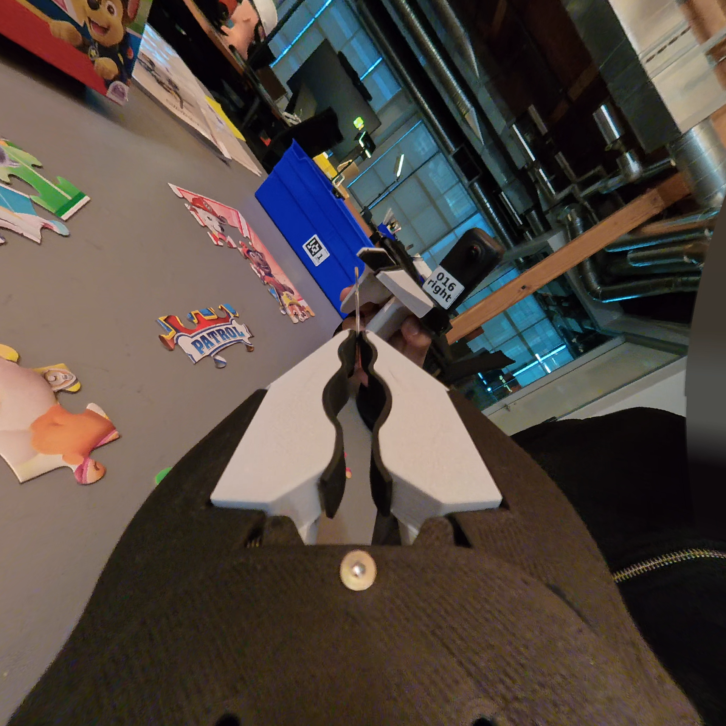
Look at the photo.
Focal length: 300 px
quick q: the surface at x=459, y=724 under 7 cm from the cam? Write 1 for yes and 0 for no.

1

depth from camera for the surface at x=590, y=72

276.4 cm.

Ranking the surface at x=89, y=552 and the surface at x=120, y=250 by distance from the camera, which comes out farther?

The surface at x=120, y=250.

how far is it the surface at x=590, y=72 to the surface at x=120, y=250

425.7 cm.

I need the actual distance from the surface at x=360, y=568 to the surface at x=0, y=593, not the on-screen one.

10.3 cm.

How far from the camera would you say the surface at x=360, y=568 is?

5.2 cm.

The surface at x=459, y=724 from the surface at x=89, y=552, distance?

12.0 cm.

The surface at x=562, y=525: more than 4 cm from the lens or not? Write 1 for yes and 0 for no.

1

